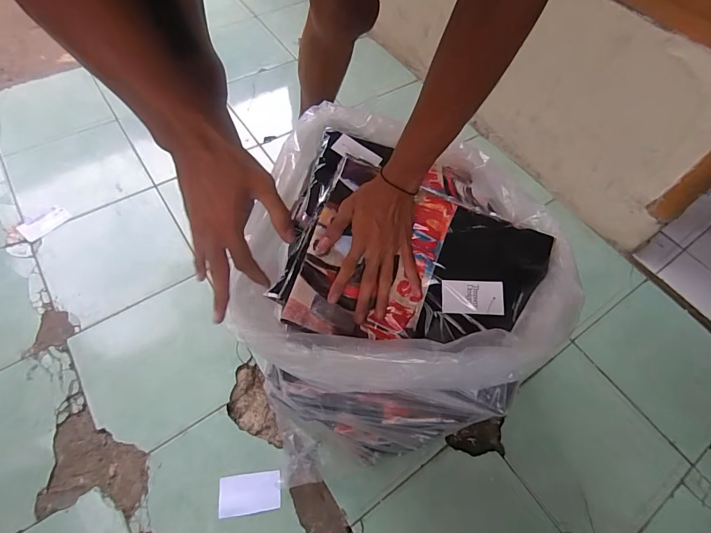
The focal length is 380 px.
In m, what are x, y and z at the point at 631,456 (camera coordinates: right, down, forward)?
(0.542, 0.372, 0.755)

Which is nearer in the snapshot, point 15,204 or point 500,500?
point 500,500

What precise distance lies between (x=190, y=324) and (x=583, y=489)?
2.782 feet

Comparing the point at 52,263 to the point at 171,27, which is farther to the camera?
the point at 52,263

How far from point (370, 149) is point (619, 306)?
2.494 ft

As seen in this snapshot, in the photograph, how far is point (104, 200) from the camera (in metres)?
0.986

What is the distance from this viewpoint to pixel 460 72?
377 mm

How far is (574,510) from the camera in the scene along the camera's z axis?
700 millimetres

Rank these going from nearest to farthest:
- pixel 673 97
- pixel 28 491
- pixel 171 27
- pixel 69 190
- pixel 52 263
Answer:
1. pixel 171 27
2. pixel 28 491
3. pixel 673 97
4. pixel 52 263
5. pixel 69 190

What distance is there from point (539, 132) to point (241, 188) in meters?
0.943

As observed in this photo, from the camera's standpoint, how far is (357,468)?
70.8 cm

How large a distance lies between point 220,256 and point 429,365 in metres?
0.245

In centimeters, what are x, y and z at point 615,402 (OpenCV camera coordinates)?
(54.8, 28.8, 81.1)

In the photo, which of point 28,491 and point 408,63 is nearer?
point 28,491

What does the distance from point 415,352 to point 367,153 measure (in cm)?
38.6

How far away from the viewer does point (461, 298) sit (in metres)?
0.521

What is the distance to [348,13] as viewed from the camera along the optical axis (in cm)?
64.0

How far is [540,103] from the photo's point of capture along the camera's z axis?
100.5cm

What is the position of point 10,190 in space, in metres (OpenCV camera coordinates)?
(-0.886, -0.196, 0.987)

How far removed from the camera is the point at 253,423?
752mm

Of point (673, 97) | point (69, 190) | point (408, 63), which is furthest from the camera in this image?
point (408, 63)

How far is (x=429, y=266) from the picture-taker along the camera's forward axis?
53.6cm

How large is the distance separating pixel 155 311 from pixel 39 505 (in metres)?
0.381
